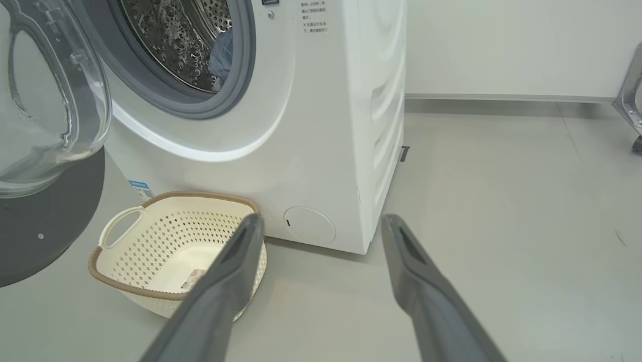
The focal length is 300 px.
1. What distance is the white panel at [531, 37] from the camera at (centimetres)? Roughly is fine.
85 cm
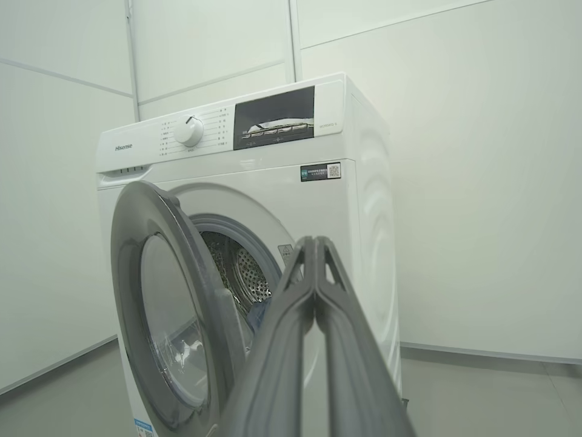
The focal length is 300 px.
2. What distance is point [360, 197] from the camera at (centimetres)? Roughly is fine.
46 cm
